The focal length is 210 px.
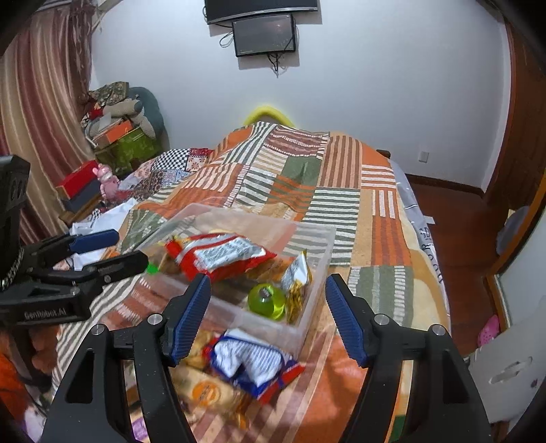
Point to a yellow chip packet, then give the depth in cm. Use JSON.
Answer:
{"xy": [296, 278], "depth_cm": 23.5}

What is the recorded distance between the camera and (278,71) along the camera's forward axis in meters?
1.134

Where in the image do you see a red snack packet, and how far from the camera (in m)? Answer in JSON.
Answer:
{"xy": [218, 254], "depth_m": 0.234}

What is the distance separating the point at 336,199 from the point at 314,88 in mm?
1100

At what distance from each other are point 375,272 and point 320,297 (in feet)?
0.307

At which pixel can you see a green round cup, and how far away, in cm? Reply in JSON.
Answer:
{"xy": [267, 302], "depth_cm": 23.1}

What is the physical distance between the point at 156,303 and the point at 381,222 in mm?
454

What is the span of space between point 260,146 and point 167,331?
2.031ft

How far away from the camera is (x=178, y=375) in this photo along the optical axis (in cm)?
16.9

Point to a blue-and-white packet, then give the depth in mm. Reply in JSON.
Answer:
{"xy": [253, 365], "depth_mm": 161}

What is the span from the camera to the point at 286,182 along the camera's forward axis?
0.569 meters

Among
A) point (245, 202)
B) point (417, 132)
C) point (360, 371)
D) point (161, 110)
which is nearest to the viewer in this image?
point (360, 371)

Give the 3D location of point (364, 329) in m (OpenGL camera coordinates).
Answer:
(0.040, -0.042, -0.072)

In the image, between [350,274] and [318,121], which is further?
[318,121]

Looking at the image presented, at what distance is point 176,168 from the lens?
0.985m

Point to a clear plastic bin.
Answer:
(317,245)

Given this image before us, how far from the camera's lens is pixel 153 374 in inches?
1.91

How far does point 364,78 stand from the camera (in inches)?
40.84

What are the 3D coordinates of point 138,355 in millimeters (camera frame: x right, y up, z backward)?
(-46, -46, -55)

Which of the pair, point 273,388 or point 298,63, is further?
point 298,63

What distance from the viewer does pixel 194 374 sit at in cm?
17.2

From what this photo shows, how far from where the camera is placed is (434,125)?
3.569 ft
